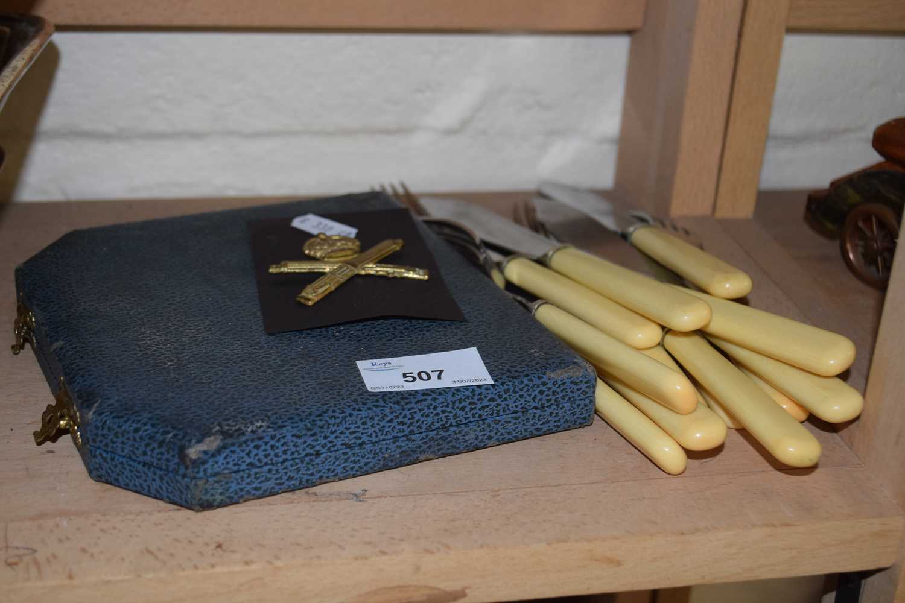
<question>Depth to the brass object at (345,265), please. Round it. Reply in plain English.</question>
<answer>Depth: 24 inches.</answer>
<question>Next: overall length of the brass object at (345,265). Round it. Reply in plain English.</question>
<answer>It's about 3 inches long.</answer>
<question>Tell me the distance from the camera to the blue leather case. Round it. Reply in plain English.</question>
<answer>21 inches, roughly.</answer>
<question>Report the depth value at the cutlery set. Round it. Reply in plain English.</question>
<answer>23 inches, roughly.</answer>
